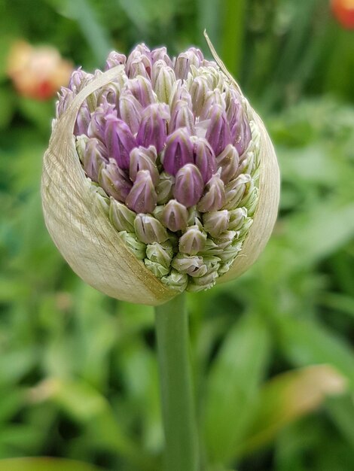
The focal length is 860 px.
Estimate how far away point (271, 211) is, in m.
0.153
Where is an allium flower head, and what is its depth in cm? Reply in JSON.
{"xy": [157, 175], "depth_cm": 14.0}
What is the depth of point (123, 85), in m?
0.144
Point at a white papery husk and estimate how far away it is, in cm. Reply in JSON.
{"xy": [96, 226], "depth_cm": 14.2}
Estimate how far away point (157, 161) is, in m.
0.142
